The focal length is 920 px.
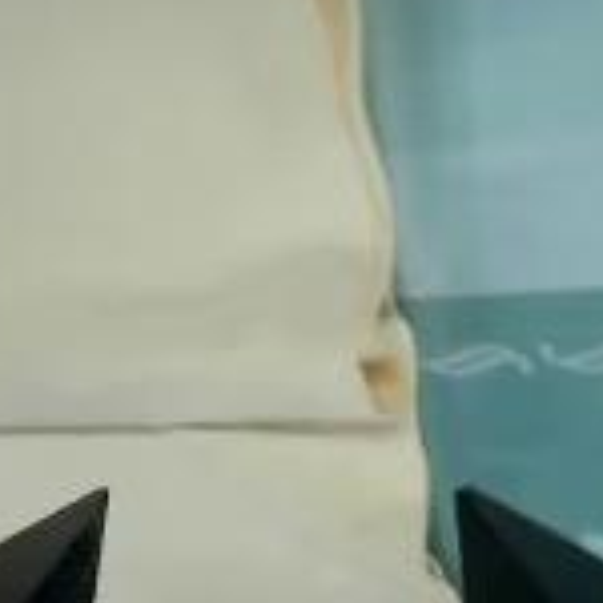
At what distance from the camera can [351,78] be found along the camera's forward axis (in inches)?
9.18

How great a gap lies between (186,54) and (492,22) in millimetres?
81

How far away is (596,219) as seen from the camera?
227 mm

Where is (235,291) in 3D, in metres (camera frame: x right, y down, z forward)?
(-0.020, -0.003, 0.274)

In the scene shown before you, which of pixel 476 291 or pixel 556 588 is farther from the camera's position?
pixel 476 291

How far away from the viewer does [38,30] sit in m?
0.260

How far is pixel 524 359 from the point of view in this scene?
0.250 meters

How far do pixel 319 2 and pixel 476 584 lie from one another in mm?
140

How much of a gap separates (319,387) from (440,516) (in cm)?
5.5

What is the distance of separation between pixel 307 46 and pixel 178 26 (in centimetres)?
3.6

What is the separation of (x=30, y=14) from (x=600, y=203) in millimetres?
162

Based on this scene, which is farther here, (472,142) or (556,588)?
(472,142)

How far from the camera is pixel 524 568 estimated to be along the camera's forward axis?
15.7 centimetres

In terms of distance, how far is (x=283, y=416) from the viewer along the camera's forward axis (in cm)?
28.7

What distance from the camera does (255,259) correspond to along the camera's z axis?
26.6 centimetres

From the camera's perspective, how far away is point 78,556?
169 mm

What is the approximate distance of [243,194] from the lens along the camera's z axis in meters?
0.260

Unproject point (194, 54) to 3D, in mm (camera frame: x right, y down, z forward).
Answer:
(-28, -65, 246)

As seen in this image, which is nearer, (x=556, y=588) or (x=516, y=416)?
(x=556, y=588)

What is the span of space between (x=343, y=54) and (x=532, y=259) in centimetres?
7.0

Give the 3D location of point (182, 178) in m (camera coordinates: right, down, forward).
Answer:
(-0.034, -0.035, 0.265)
